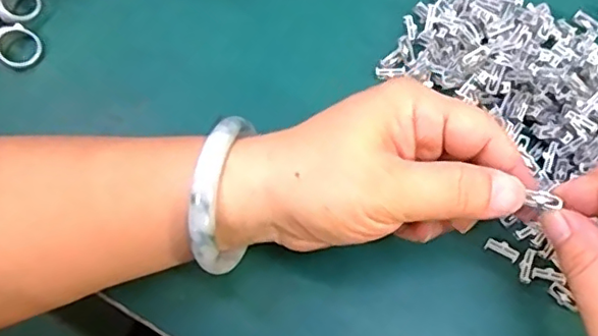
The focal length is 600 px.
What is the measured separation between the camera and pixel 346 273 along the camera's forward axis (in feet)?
0.967

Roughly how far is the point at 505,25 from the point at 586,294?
0.551ft

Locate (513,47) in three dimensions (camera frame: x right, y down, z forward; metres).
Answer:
(0.115, -0.064, 0.310)

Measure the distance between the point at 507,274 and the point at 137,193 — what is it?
176 mm

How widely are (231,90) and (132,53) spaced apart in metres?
0.060

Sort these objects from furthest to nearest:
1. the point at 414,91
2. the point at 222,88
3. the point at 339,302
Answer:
1. the point at 222,88
2. the point at 339,302
3. the point at 414,91

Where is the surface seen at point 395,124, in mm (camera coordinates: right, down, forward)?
(38, -16, 229)

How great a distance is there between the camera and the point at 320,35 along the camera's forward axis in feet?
1.159

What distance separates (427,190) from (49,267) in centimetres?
16.0

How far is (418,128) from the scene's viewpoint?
23.2 cm

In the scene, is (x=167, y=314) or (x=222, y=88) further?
(x=222, y=88)

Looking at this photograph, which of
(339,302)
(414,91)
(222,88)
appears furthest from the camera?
(222,88)

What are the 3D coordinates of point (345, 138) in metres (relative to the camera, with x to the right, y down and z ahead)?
(0.019, -0.011, 0.229)

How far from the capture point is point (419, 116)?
23.1 centimetres

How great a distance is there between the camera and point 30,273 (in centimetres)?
26.0

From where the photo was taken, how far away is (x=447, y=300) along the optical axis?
0.283 m

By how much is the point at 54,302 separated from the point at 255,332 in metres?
0.092

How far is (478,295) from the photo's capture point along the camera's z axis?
11.11 inches

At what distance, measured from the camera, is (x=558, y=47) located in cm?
30.4

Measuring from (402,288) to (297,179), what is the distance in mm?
96

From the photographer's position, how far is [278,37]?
353 mm

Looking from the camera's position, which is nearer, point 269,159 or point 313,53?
point 269,159

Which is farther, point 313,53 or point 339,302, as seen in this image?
point 313,53
